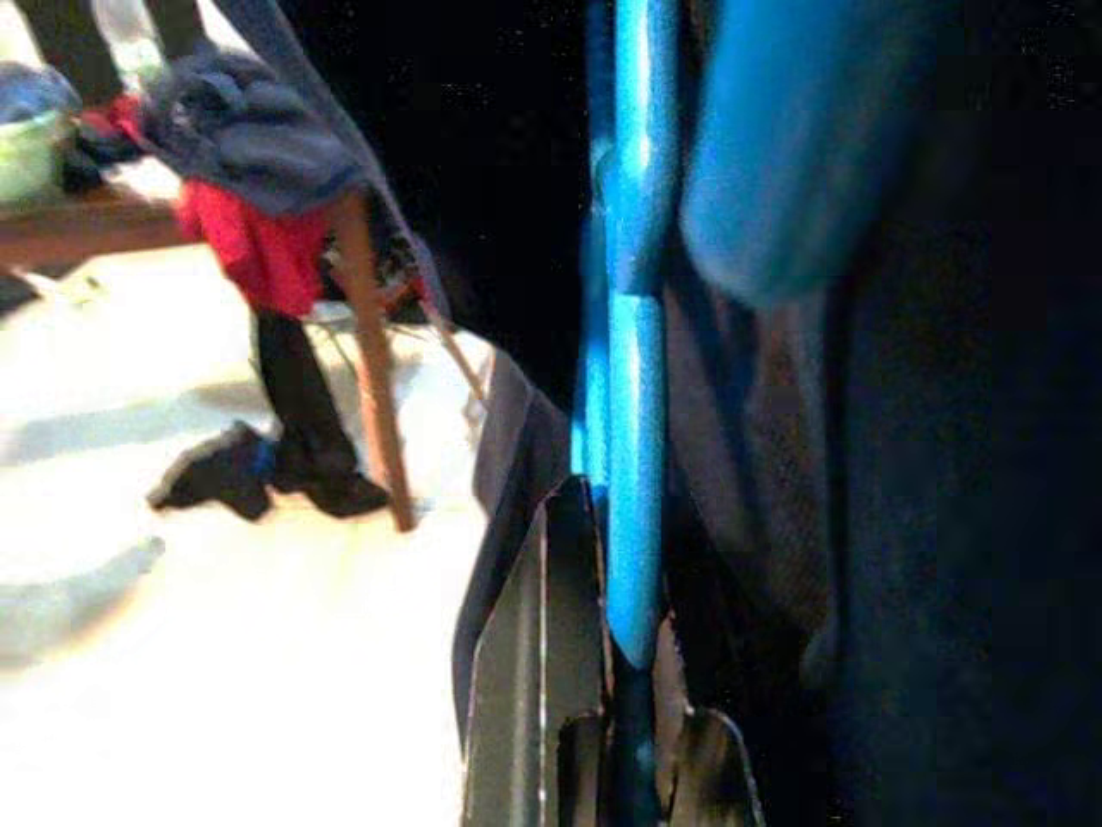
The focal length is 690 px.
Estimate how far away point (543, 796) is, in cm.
7.0
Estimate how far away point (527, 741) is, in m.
0.06
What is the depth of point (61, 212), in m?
0.87
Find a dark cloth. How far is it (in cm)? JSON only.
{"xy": [231, 128], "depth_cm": 87.1}
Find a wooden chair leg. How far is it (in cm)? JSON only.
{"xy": [350, 214], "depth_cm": 95.8}
